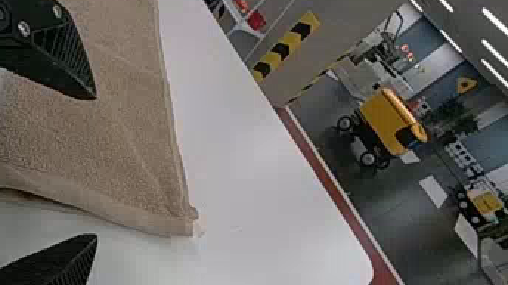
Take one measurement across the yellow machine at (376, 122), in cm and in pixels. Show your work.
True span ≈ 72.3 cm
Endpoints: (365, 104), (398, 156)
Span in the image = √((398 − 365)² + (156 − 104)²) = 62 px
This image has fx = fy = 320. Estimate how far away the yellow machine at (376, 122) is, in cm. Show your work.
Distance from the camera = focal length × true span / span in the image = 320 × 72.3 / 62 = 373.2 cm
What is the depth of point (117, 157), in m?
0.27
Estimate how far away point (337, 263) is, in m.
0.43
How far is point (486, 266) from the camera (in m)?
5.08
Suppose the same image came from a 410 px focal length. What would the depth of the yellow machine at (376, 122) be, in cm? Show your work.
Distance from the camera = focal length × true span / span in the image = 410 × 72.3 / 62 = 478.1 cm
